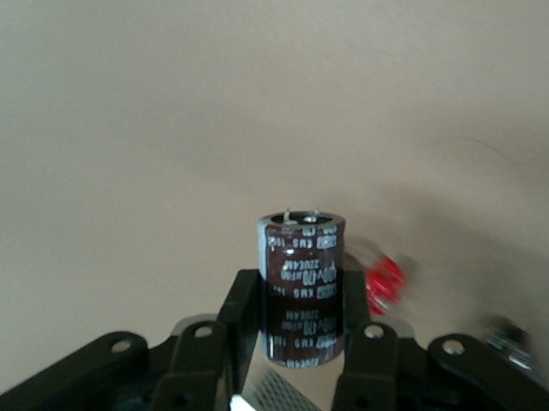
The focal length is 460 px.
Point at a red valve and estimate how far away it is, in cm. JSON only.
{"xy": [385, 282], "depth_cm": 26.3}
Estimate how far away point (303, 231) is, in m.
0.143
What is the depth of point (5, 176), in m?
0.385
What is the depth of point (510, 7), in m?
0.258
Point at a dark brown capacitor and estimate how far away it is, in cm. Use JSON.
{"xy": [301, 260], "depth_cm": 14.2}
